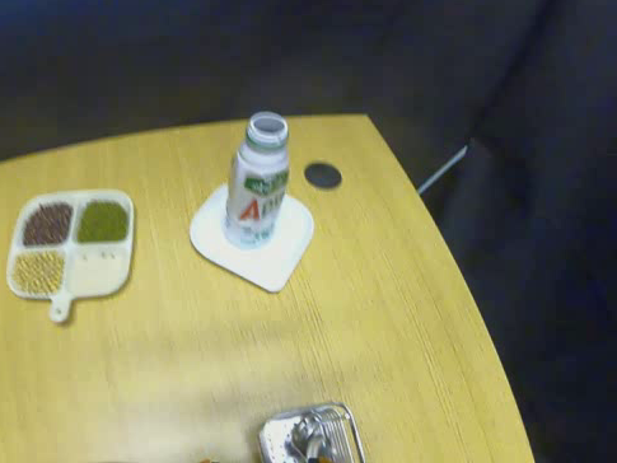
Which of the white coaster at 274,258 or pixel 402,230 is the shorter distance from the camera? white coaster at 274,258
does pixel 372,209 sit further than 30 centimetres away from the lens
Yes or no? Yes.
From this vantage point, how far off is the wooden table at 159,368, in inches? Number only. 15.7
